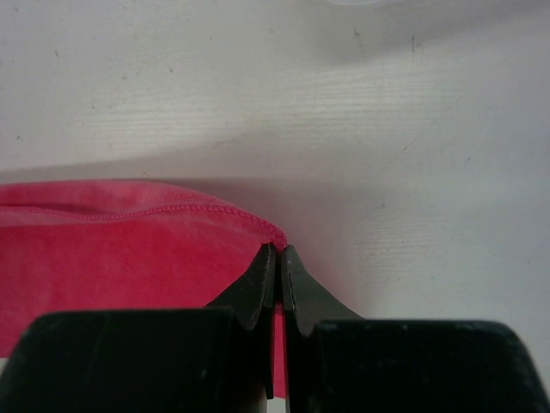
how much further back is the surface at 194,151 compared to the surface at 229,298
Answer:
20.6 cm.
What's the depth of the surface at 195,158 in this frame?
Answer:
29.5 cm.
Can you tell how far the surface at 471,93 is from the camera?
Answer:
25.3 cm.
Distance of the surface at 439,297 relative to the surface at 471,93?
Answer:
16.7 cm.
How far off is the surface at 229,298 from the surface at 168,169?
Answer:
23.8 cm.
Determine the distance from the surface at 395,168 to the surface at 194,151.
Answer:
17.0 cm.
